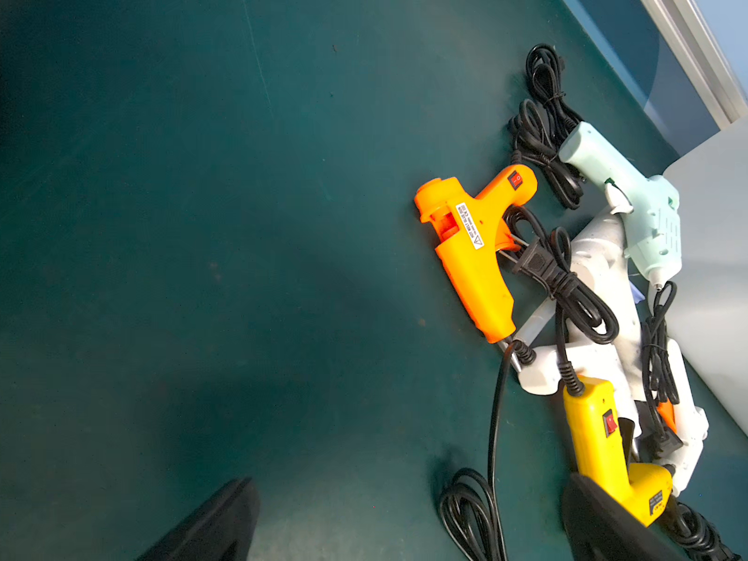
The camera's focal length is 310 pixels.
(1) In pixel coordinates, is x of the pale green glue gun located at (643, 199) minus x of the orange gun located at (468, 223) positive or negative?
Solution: positive
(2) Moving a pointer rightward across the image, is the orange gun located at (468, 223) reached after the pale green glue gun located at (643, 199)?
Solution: no
